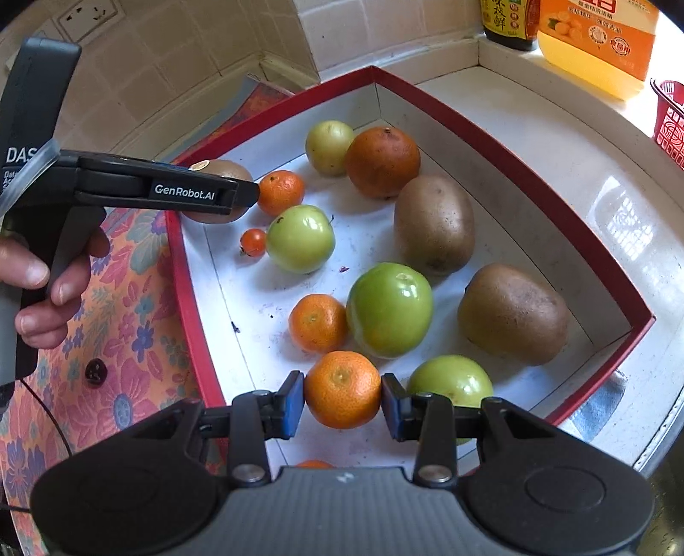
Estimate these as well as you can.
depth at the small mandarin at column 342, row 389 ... 12.0 centimeters.
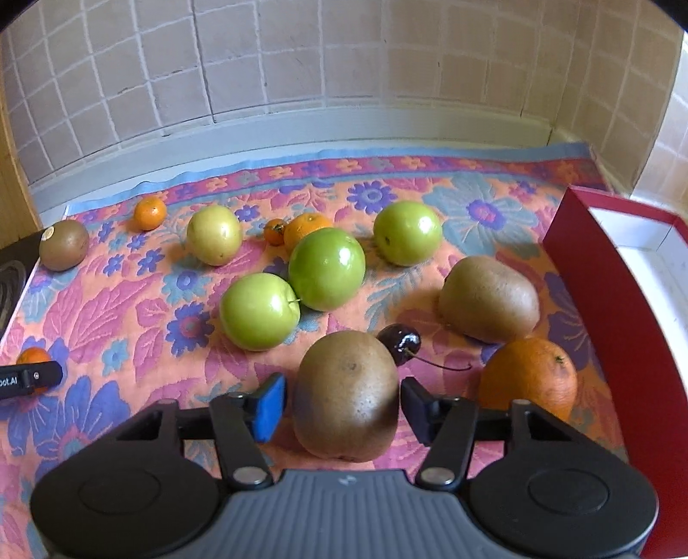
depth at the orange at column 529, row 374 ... 13.7 centimeters.
